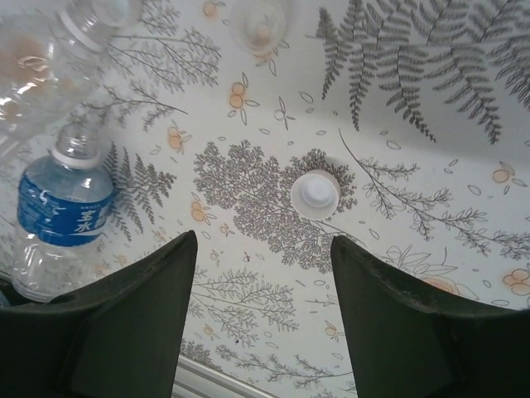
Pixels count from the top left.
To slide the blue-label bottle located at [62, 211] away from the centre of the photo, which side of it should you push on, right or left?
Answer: right
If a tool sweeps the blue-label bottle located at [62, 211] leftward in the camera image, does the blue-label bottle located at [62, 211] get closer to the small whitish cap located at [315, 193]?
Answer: no
